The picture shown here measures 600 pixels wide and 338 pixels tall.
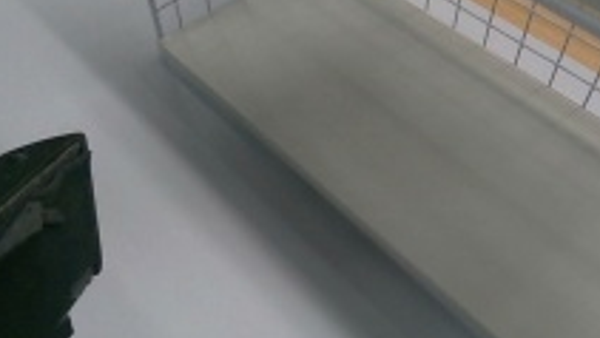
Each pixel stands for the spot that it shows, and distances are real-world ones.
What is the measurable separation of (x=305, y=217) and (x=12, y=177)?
274mm

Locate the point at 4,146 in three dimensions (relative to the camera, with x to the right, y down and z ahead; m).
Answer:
(-0.176, -0.014, 0.380)

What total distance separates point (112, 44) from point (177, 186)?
0.440 feet

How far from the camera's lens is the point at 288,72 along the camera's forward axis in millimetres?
387

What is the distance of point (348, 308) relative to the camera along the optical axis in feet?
1.02

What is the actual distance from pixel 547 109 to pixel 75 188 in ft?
1.10

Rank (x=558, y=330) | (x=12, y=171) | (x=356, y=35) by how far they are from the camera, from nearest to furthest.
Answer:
(x=12, y=171), (x=558, y=330), (x=356, y=35)

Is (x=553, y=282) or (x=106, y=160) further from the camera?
(x=106, y=160)

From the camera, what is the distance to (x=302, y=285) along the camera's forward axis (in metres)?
0.32

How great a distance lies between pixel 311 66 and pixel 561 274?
0.19 metres

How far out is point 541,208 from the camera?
0.32 metres

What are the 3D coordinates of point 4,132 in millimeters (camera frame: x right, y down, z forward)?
(-179, -23, 386)

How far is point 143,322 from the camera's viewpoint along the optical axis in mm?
312

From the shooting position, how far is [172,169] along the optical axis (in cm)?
36.5

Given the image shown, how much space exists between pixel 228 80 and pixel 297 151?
71mm

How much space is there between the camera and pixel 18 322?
0.223ft

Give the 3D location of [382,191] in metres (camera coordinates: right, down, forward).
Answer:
(0.045, 0.012, 0.332)

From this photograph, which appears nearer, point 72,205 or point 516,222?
point 72,205

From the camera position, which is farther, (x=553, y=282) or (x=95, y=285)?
(x=95, y=285)

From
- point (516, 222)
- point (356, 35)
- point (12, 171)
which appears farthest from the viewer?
point (356, 35)

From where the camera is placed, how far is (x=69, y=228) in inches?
3.03

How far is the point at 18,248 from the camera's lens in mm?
67

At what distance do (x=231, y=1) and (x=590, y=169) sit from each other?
0.848 ft
